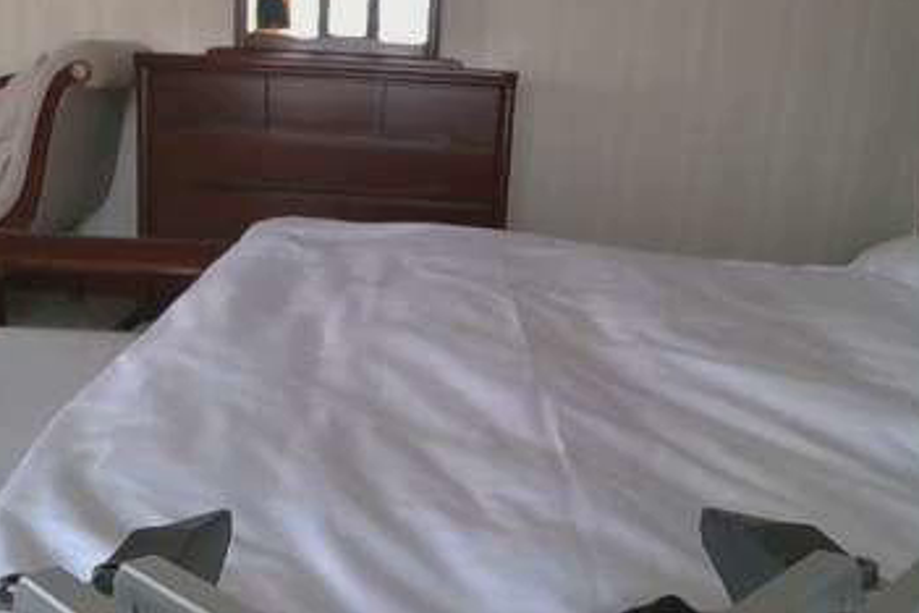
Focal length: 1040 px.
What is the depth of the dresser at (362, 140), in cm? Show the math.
Actual span ≈ 113.0 cm
Edge pixels: (141, 144), (510, 138)
Span in the image = sqrt((510 - 141)^2 + (144 - 138)^2) = 369 px
Depth = focal length * actual span / span in the image = 1040 * 113.0 / 369 = 318.5 cm
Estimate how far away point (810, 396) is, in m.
0.96
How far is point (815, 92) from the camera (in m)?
3.60
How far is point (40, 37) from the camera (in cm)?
353.9
